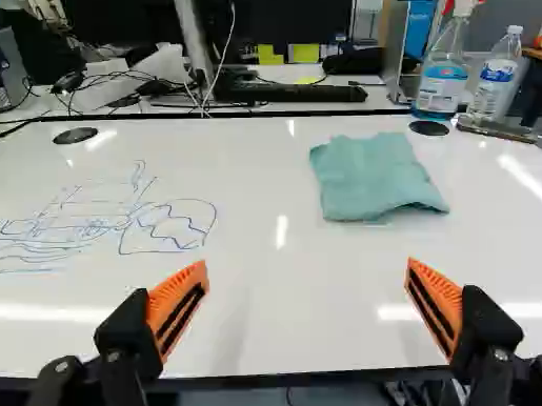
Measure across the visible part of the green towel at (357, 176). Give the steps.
Real size ≈ 18.1 cm
Opposite edges: (317, 181), (426, 170)
Apparent size = √((426 - 317)² + (181 - 170)²) = 110 px
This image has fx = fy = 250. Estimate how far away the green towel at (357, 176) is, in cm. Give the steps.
Distance from the camera = focal length × real size / apparent size = 250 × 18.1 / 110 = 41.1 cm
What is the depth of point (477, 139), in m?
0.56
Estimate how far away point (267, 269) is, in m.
0.29
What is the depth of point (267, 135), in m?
0.58
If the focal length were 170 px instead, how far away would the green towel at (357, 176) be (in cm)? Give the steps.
Distance from the camera = focal length × real size / apparent size = 170 × 18.1 / 110 = 28.0 cm
